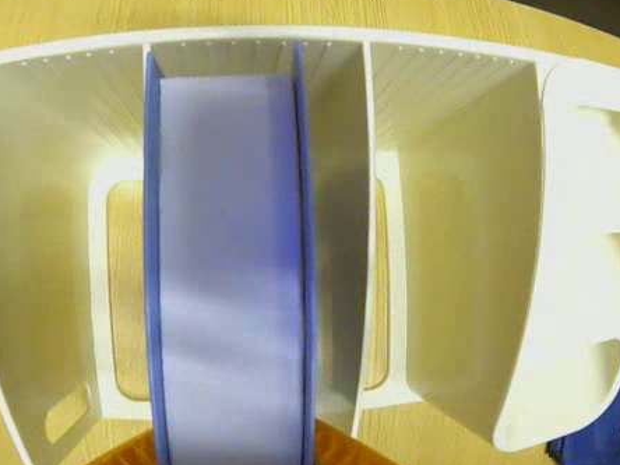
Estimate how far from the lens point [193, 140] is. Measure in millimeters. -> roughly 108 millimeters
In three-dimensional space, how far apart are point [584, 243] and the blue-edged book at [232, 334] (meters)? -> roughly 0.188 meters
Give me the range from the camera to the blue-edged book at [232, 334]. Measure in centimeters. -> roughly 10.4 centimeters
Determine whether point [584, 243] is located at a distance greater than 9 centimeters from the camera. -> yep
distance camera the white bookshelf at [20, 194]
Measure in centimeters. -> roughly 17.9 centimeters
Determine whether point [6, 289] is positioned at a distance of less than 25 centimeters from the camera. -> yep
